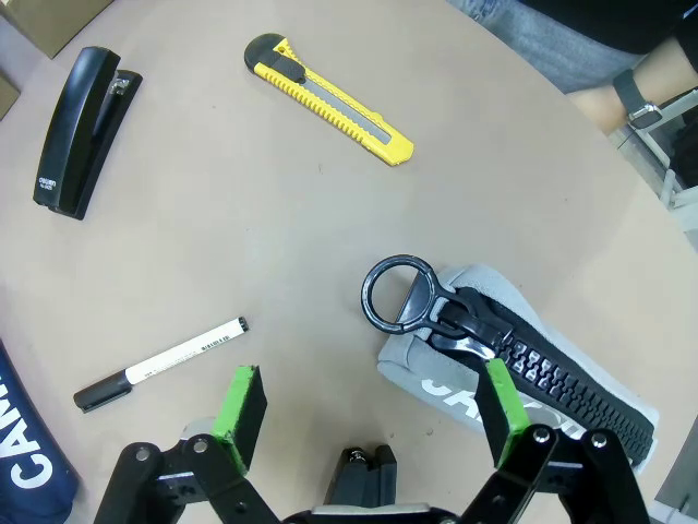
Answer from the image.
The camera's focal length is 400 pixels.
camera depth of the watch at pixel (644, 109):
320 mm.
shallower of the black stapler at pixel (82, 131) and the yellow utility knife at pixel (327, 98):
The black stapler.
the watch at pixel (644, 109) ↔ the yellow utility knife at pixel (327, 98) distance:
347 mm.
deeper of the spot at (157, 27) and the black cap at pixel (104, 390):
The spot at (157, 27).
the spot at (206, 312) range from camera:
241 mm.
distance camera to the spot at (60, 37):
234 mm.
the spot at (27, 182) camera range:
232 mm.
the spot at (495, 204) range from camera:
276 mm.
